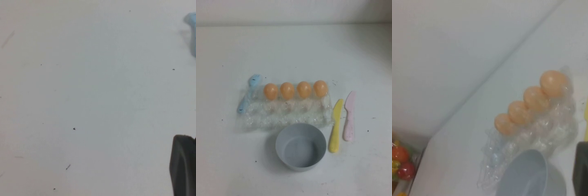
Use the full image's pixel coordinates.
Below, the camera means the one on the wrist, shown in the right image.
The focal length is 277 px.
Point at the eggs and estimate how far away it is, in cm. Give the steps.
Location: (553, 82)
Endpoints: (540, 76), (563, 89)
Apparent size = √((563 - 540)² + (89 - 76)²) = 26 px
Real size ≈ 4.4 cm
Depth = focal length × real size / apparent size = 277 × 4.4 / 26 = 46.9 cm
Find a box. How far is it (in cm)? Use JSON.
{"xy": [537, 133], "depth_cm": 49.3}
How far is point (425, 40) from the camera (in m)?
0.86
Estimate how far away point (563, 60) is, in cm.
57.3
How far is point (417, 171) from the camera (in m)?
1.16
